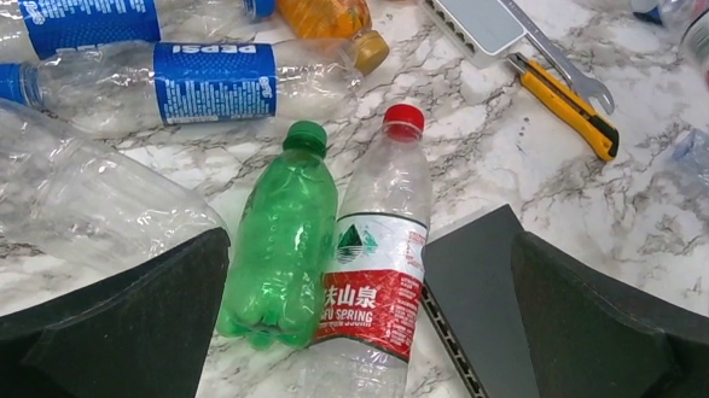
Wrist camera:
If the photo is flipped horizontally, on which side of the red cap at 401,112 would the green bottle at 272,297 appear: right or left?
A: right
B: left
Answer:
A
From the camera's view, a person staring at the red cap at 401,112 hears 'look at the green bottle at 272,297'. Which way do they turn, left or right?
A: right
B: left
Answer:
B
